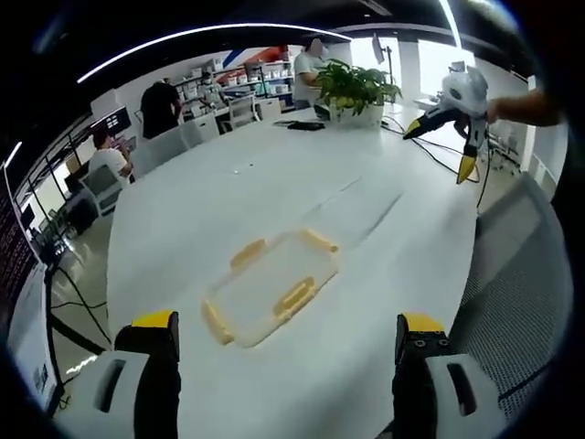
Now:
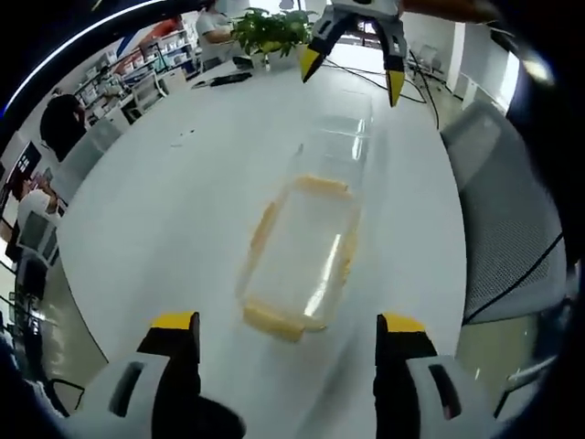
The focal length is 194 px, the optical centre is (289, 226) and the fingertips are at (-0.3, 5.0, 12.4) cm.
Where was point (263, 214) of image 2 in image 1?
[247, 246]
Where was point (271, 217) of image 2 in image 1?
[257, 251]
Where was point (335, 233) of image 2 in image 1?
[300, 281]
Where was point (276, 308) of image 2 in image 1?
[223, 318]
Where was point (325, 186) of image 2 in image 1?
[317, 242]
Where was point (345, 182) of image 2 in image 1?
[336, 244]
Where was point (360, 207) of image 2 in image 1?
[338, 268]
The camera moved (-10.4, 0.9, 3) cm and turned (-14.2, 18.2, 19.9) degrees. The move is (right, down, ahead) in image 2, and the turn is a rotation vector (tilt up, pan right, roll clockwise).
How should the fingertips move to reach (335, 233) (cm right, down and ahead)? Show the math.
In image 1: (300, 281)
Lens distortion: small
Without the rotation = (300, 281) rotated by (14.2, -18.2, -19.9) degrees = (249, 236)
Disparity in x = 249 - 335 = -86 px
Pixels from centre = 249 - 289 = -40 px
Depth = (focal length * move right - pixels from centre * move ahead) / disparity = (194 * (-10.4) - (-40) * 3) / (-86) = (-2017.6 - (-120)) / (-86) = -1897.6 / (-86) = 22.1 cm
Right of the camera = (x - centre x) * depth / focal length = (335 - 289) * 22.1 / 194 = 5.2 cm
Down from the camera = (y - centre y) * depth / focal length = (233 - 226) * 22.1 / 194 = 0.8 cm
From the fingertips = (right, down, depth) - fingertips = (5.2, 0.8, 22.1) - (-0.3, 5.0, 12.4) = (5.5, -4.2, 9.7) cm
If I closed now, would that point be between the fingertips? no
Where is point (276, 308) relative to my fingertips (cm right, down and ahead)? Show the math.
In image 1: (223, 318)
Lens distortion: large, but it has little effect on this depth
Without the rotation = (223, 318) rotated by (14.2, -18.2, -19.9) degrees = (187, 301)
Disparity in x = 187 - 276 = -89 px
Pixels from centre = 187 - 289 = -102 px
Depth = (focal length * move right - pixels from centre * move ahead) / disparity = (194 * (-10.4) - (-102) * 3) / (-89) = (-2017.6 - (-306)) / (-89) = -1711.6 / (-89) = 19.2 cm
Right of the camera ~ -1.3 cm
Down from the camera ~ 8.7 cm
From the fingertips = (right, down, depth) - fingertips = (-1.3, 8.7, 19.2) - (-0.3, 5.0, 12.4) = (-1.0, 3.7, 6.8) cm
If I closed now, would that point be between the fingertips? no
